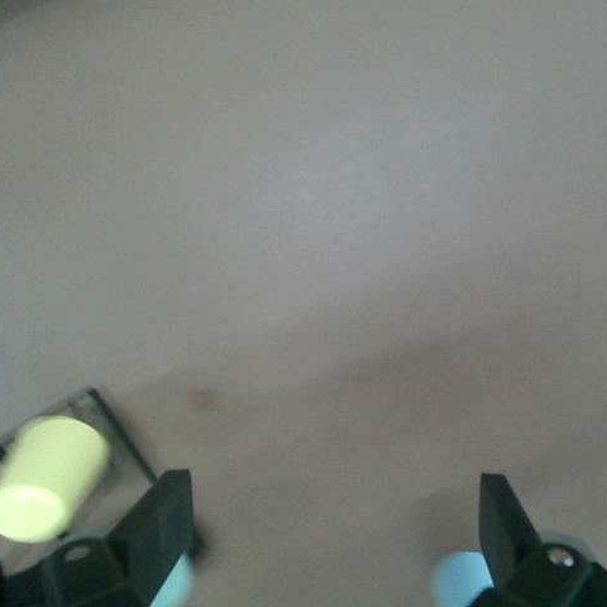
Hey, how wide's the yellow cup at (56, 460)?
7.4 cm
the depth at the yellow cup at (56, 460)?
42.7 cm
